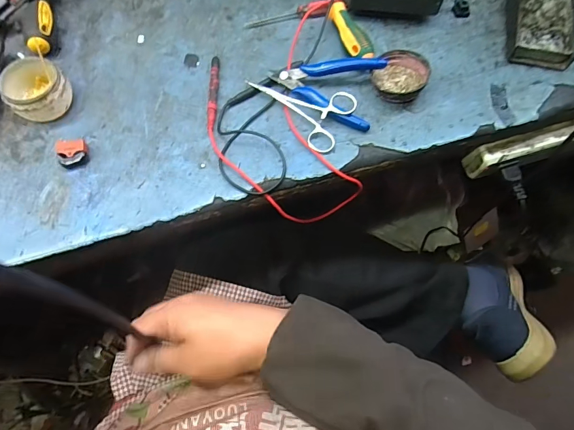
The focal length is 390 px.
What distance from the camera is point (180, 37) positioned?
476 millimetres

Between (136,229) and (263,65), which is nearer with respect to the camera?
(136,229)

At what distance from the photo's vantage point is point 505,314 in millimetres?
555

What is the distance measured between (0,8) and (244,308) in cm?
44.5

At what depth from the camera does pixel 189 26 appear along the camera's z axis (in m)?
0.48

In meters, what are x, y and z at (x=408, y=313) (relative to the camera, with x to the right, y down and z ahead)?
(0.167, 0.136, 0.544)

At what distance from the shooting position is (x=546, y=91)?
0.44 meters

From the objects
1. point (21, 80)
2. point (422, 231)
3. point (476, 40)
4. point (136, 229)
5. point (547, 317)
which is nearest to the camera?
point (136, 229)

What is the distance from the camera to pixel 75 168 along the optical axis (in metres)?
0.40

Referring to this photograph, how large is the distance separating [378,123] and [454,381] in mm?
261

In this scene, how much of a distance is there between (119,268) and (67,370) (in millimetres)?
289

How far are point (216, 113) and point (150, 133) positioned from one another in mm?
73

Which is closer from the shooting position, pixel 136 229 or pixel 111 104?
pixel 136 229

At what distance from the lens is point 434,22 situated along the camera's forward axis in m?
0.48

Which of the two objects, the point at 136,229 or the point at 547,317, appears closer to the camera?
the point at 136,229

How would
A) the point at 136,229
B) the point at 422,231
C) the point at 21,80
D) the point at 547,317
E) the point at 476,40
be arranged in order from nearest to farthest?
the point at 136,229
the point at 21,80
the point at 476,40
the point at 422,231
the point at 547,317

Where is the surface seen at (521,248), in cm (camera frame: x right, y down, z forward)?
(68.4, 9.6, 115.0)

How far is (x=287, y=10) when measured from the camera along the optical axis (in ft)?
1.62

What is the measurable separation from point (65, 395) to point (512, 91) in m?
1.16

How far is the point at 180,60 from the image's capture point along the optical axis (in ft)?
1.51

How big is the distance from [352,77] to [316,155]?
114 millimetres

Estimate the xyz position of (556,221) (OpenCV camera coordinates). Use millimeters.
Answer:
(781, 20, 1142)

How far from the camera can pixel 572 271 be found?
114.9cm
